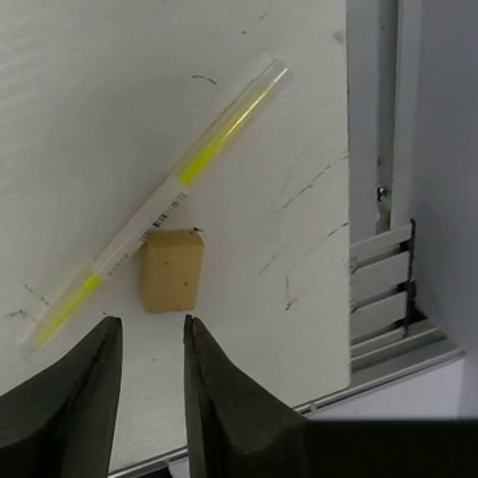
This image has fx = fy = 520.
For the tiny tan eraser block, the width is 0.9 in.
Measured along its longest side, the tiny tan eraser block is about 1.3 in.
